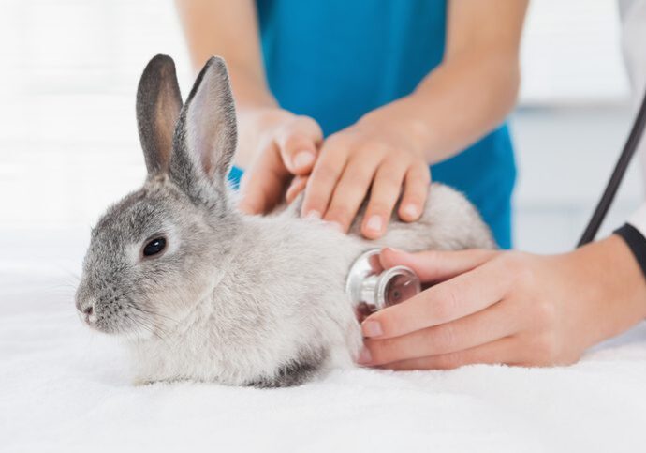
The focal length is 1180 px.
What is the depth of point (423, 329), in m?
0.662
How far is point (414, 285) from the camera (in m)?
0.688
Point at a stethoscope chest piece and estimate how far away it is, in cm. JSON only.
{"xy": [379, 282], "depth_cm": 66.4}
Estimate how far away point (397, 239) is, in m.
0.731
